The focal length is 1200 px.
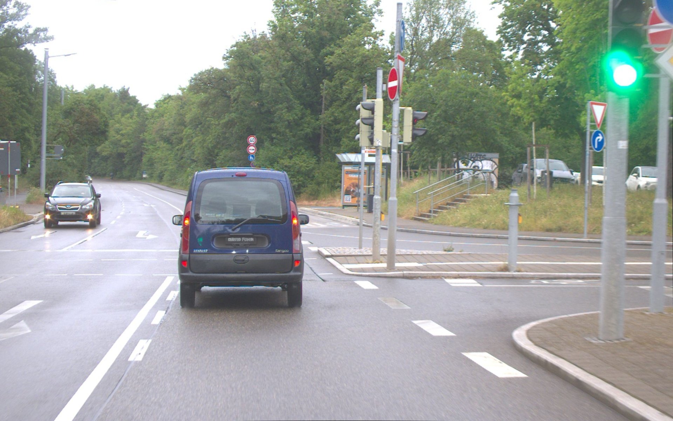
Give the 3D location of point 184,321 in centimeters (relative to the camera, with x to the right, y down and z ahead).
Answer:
(-174, 133, 1396)

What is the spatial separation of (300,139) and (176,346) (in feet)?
212

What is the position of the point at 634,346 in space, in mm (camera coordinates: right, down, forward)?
(2703, 1257, 10812)

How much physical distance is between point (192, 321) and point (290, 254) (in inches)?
60.8

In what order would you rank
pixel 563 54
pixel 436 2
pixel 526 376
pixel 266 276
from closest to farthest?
pixel 526 376
pixel 266 276
pixel 563 54
pixel 436 2

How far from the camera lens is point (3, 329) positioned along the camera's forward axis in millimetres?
13067

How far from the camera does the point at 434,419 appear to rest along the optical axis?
7979 millimetres

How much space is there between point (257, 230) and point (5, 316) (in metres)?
3.16

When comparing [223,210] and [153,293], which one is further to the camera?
[153,293]

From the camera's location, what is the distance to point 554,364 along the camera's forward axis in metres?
10.3

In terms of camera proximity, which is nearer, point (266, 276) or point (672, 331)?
point (672, 331)

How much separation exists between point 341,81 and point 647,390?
66.1 metres

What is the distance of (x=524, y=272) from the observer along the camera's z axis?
68.5 ft

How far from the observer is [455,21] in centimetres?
7820

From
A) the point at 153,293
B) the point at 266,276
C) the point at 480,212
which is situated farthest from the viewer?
the point at 480,212

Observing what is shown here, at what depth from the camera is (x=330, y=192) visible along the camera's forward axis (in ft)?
235

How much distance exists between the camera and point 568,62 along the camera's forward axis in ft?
161

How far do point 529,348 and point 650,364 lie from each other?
5.80 ft

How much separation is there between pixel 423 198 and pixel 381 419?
4178 cm

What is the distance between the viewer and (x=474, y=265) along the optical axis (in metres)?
22.2

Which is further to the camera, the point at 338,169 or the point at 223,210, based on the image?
the point at 338,169

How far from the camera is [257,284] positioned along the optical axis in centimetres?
1469

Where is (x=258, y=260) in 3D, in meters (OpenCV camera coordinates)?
(-0.93, 0.66, 14.67)
